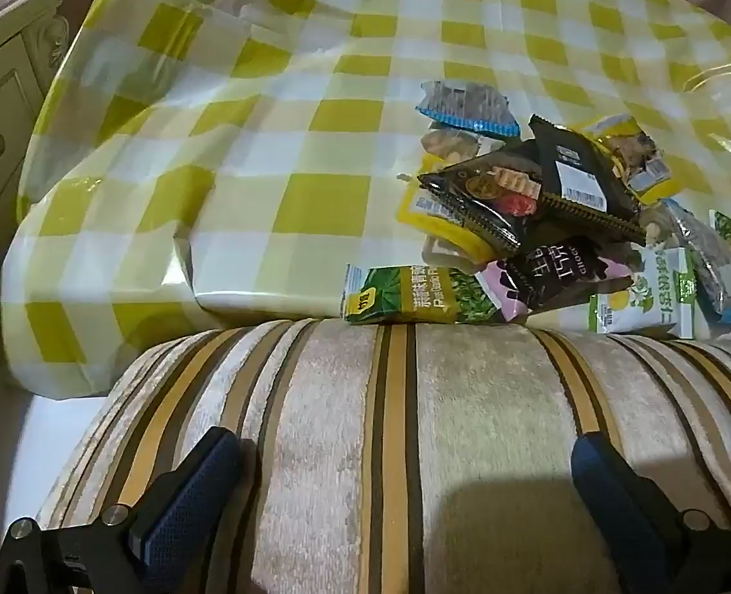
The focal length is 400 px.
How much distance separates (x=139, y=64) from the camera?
0.972 feet

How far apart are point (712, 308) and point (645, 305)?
73mm

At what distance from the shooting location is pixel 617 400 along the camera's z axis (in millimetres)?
117

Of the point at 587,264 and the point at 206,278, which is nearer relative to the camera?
the point at 587,264

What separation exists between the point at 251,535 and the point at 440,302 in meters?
0.124

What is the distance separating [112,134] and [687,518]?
17.34 inches

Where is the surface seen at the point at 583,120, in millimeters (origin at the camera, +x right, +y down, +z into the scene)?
(209, -178, 318)

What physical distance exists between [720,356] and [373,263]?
19.5 cm

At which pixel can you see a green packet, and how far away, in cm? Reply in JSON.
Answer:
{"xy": [412, 295], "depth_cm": 18.2}

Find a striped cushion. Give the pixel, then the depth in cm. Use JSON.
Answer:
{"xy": [444, 453], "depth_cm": 11.0}

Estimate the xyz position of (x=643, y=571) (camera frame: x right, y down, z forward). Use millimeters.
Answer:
(57, 58, 53)

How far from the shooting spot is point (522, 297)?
19.4 cm

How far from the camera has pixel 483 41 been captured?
405 mm

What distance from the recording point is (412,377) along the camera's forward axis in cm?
13.9

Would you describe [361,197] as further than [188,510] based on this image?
Yes

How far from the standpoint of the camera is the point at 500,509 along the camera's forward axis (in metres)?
0.092

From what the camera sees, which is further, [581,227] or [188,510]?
[581,227]

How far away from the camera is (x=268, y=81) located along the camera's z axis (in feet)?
1.133

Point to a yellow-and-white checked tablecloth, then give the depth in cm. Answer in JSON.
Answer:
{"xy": [295, 86], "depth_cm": 33.9}

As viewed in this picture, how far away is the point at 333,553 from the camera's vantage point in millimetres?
88
